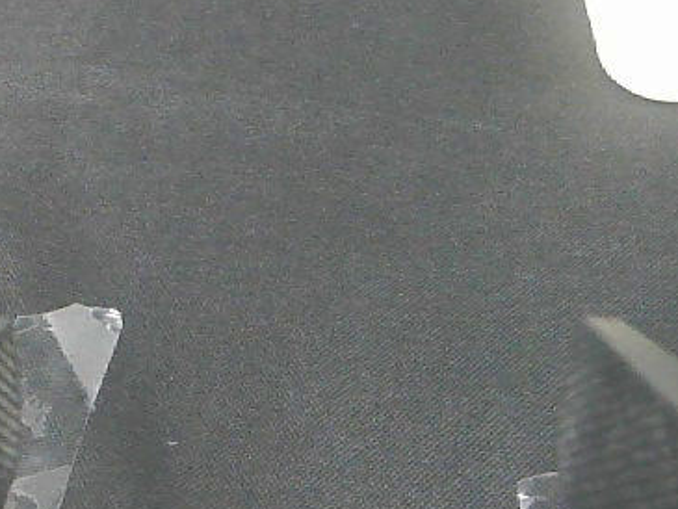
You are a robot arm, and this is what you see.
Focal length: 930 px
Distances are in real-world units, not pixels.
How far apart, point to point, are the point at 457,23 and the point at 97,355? It's about 0.263 metres.
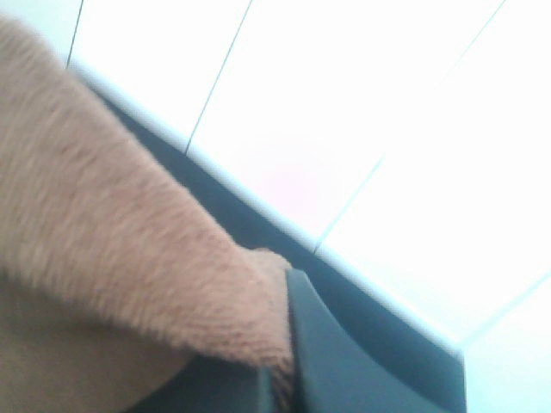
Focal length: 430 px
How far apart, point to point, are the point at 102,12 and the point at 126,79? It's about 0.156 metres.
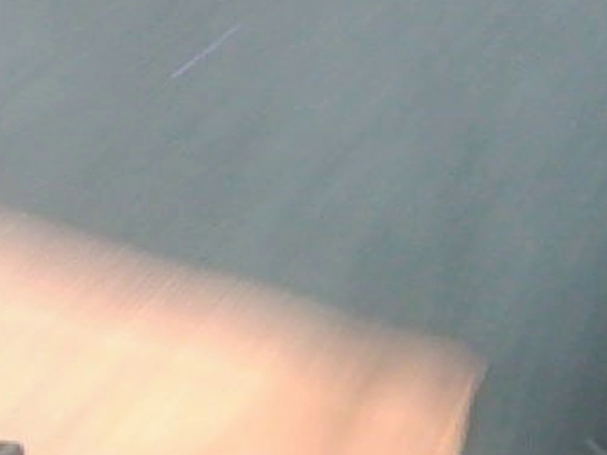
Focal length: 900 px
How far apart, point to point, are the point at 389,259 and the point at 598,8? It's about 0.111 metres.
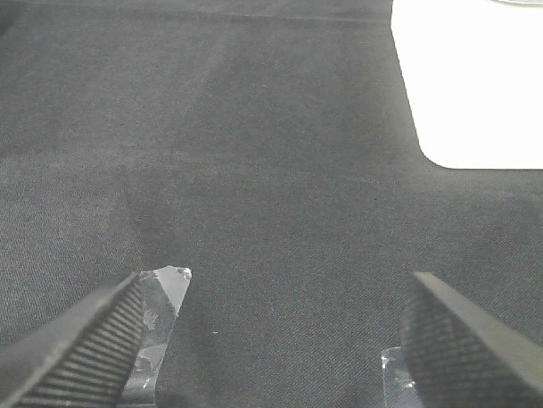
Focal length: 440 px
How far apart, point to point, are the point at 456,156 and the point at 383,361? It's about 0.221 metres.
